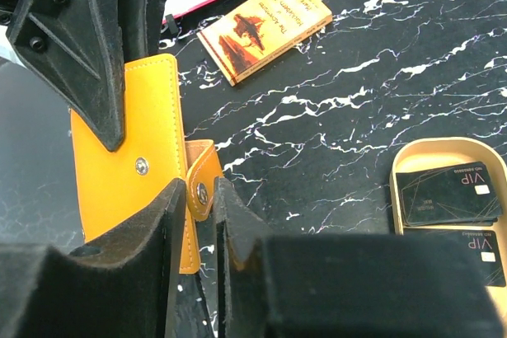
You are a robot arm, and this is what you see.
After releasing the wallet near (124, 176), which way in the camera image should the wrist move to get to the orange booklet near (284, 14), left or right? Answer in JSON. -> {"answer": "right"}
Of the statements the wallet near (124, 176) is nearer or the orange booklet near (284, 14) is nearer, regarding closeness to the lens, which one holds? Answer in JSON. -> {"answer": "the wallet is nearer"}
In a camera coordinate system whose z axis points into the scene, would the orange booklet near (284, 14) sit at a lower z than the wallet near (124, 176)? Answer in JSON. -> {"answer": "no"}
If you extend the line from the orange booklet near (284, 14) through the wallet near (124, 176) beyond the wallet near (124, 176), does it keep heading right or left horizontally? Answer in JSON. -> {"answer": "left"}
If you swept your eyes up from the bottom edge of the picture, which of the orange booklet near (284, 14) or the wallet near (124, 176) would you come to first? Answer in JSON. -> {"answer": "the wallet"}
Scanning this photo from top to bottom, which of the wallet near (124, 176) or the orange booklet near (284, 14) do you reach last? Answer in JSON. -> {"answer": "the wallet"}
